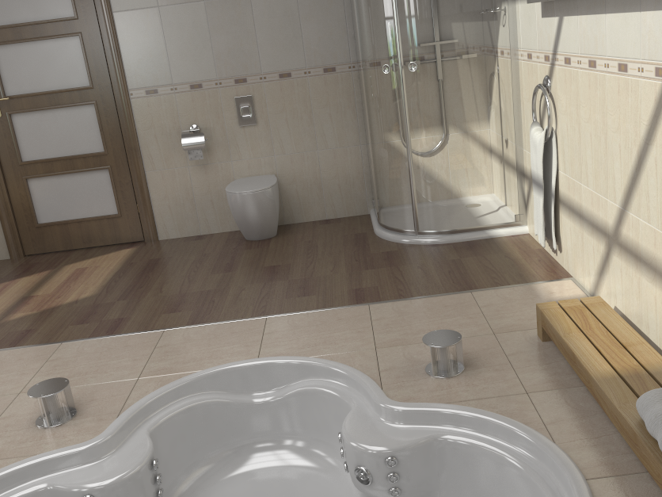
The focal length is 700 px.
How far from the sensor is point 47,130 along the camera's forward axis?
4.88 m

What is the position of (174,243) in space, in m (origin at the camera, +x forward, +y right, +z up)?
(4.94, -1.09, 0.03)

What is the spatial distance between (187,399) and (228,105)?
252cm

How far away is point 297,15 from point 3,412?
9.92 feet

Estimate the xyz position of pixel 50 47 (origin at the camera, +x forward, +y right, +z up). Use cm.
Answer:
(472, -187, 134)

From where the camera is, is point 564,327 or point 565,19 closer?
point 564,327

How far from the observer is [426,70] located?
3.90m

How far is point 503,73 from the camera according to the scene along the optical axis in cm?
390

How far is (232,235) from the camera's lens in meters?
4.95

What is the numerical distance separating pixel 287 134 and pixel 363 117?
1.77 ft

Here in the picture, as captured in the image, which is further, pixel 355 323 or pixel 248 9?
pixel 248 9

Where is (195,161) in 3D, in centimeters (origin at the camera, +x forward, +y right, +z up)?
(491, -94, 61)

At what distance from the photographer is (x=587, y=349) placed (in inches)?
94.3

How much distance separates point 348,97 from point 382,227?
0.98 m

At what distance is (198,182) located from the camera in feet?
16.3

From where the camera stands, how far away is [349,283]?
147 inches

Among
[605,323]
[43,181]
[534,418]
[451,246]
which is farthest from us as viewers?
[43,181]

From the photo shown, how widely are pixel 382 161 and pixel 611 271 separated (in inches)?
69.1

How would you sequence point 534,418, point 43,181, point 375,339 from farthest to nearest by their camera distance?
point 43,181, point 375,339, point 534,418

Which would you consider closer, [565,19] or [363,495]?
[363,495]

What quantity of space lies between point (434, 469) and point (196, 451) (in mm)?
1014

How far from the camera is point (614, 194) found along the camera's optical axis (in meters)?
2.74

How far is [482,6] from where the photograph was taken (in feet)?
12.4
